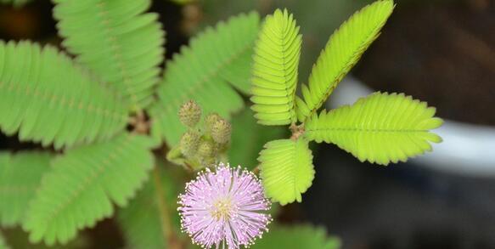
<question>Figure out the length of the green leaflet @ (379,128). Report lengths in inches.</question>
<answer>1.1 in</answer>
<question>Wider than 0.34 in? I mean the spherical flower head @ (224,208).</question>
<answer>yes</answer>
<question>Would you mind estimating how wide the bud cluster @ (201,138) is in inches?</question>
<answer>0.6 in</answer>
